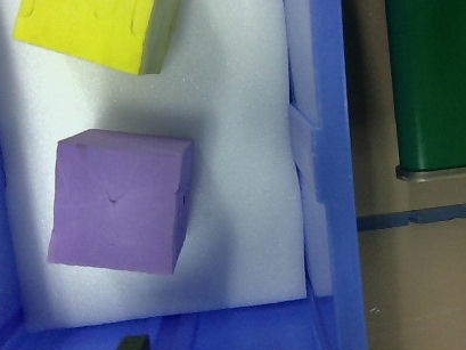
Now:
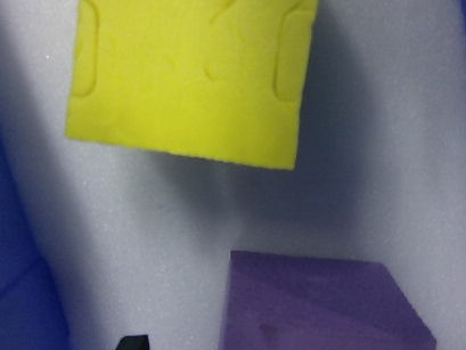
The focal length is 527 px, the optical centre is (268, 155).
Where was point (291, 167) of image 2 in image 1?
[136, 73]
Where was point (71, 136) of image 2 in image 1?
[15, 37]
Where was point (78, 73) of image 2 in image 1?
[24, 3]
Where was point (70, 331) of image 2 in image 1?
[7, 181]
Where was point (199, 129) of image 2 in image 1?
[87, 44]
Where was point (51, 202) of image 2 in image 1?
[6, 93]
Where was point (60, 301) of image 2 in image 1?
[3, 160]
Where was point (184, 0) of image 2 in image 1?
out of view
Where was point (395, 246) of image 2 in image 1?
[227, 155]
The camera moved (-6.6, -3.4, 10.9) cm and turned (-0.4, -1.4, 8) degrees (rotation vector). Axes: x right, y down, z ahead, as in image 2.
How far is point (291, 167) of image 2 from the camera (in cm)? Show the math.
In image 1: (136, 73)
Lens distortion: small
With the camera's turn undone = (136, 73) rotated by (0.4, 1.4, -8) degrees = (139, 88)
Disparity in x = 139 − 291 = -152 px
Pixels from centre = 139 − 268 = -129 px
Depth = (focal length × move right − pixels from centre × move ahead) ÷ disparity = (527 × (-6.6) − (-129) × 10.9) ÷ (-152) = (-3478.2 − (-1406.1)) ÷ (-152) = -2072.1 ÷ (-152) = 13.6 cm
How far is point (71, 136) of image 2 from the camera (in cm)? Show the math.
In image 1: (15, 37)
Lens distortion: small
With the camera's turn undone = (15, 37) rotated by (0.4, 1.4, -8) degrees = (16, 70)
Disparity in y = 70 − 136 = -66 px
Pixels from centre = 70 − 155 = -85 px
Depth = (focal length × move down − pixels from centre × move ahead) ÷ disparity = (527 × (-3.4) − (-85) × 10.9) ÷ (-66) = (-1791.8 − (-926.5)) ÷ (-66) = -865.3 ÷ (-66) = 13.1 cm
